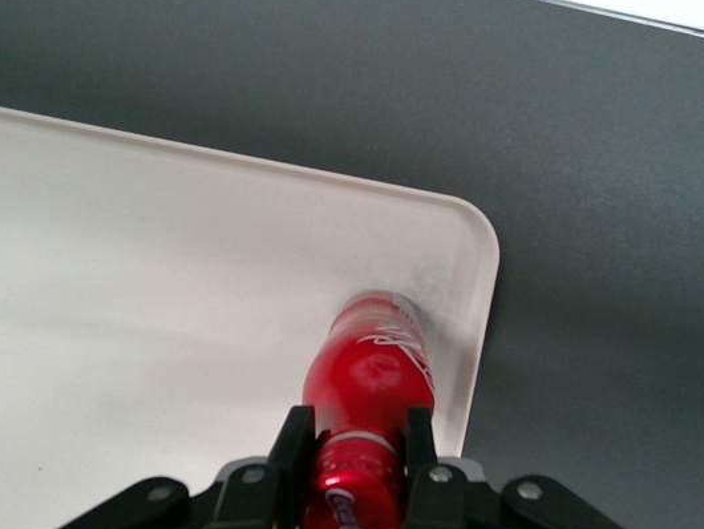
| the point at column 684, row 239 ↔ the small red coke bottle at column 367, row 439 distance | 0.27 m |
